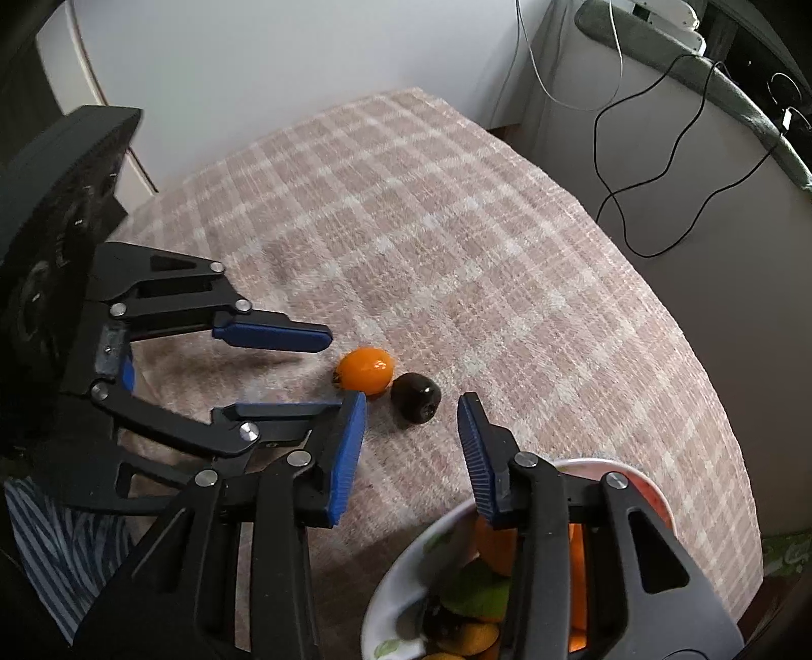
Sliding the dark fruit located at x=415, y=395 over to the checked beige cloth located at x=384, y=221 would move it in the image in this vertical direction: up.
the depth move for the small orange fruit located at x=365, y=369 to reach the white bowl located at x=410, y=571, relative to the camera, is closer
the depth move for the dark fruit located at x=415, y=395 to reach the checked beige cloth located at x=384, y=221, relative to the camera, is farther
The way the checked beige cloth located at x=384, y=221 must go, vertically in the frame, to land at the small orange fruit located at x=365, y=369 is down.
